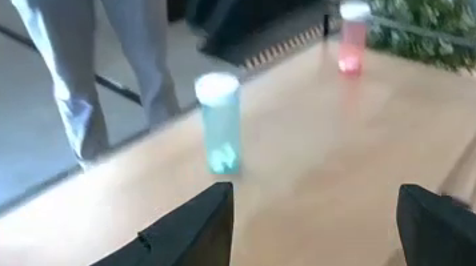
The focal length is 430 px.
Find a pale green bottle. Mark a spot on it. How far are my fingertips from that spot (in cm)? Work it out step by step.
Where the fingertips would meet: pixel (323, 205), depth ~ 11.0 cm
Pale green bottle: pixel (218, 123), depth ~ 26.5 cm
Forward = object depth - fingertip depth = 26.5 - 11.0 = 15.5 cm
Right of the fingertips ~ -5.0 cm
Down from the fingertips ~ -2.3 cm
Straight-line distance = sqrt(forward**2 + right**2 + down**2) = sqrt(15.5**2 + (-5.0)**2 + (-2.3)**2) = 16.4 cm
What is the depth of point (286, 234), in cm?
24.3
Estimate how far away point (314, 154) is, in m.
0.31
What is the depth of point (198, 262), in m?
0.07
